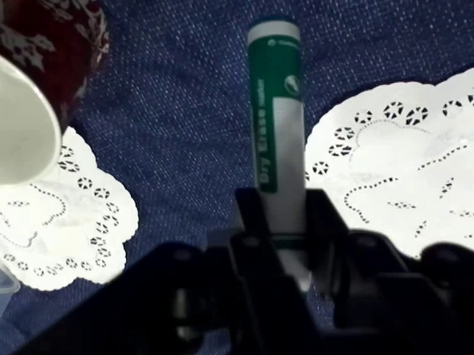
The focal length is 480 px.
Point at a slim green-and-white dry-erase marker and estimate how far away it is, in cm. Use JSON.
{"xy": [273, 40], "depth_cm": 16.7}
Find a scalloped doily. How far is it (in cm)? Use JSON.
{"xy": [464, 161], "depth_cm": 32.9}
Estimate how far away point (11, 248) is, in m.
0.475
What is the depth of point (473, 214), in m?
0.365
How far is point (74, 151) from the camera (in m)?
0.359
